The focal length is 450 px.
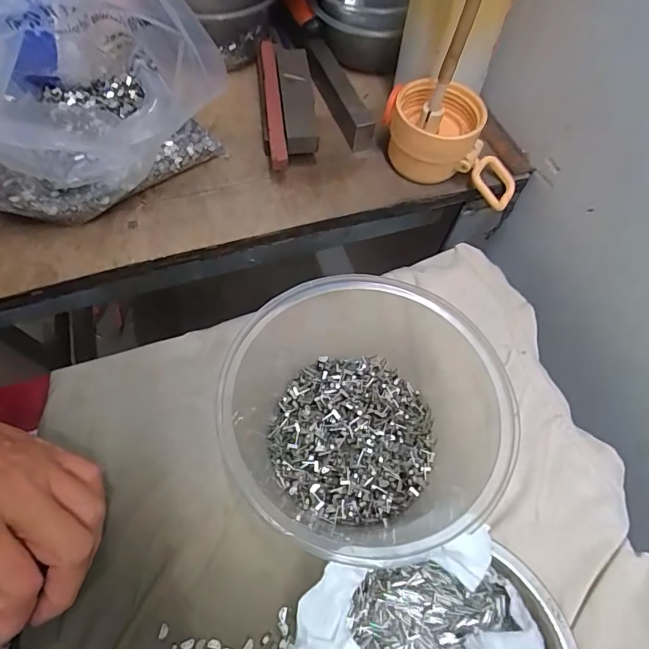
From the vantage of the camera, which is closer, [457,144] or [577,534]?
[577,534]

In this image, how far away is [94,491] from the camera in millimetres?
234

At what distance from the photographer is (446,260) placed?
352 millimetres

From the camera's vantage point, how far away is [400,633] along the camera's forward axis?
0.237 metres

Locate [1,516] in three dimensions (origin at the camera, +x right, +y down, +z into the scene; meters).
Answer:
(-0.142, 0.084, 0.194)

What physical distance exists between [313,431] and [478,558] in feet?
0.354

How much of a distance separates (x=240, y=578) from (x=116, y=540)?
7.1cm

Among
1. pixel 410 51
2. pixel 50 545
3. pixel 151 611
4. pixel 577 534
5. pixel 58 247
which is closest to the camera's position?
pixel 50 545

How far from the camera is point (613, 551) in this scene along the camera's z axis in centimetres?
26.3

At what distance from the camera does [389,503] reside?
26.0cm

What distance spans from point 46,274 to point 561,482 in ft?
1.163

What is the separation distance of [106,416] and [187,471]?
6.8cm

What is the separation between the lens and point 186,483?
0.258 m

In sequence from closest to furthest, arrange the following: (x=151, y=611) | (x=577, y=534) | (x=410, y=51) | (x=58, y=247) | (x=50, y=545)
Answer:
1. (x=50, y=545)
2. (x=151, y=611)
3. (x=577, y=534)
4. (x=58, y=247)
5. (x=410, y=51)

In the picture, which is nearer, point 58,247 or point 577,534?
point 577,534

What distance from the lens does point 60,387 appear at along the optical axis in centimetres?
29.2

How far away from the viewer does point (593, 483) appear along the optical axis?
28.5cm

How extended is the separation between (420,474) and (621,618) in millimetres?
118

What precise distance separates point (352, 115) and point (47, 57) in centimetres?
22.8

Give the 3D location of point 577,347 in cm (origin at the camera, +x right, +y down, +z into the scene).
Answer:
(20.8, 1.9, 37.9)

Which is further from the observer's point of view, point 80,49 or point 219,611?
point 80,49

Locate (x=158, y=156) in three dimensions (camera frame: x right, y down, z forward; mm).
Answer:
(-122, -123, 322)

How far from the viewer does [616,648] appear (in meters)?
0.234
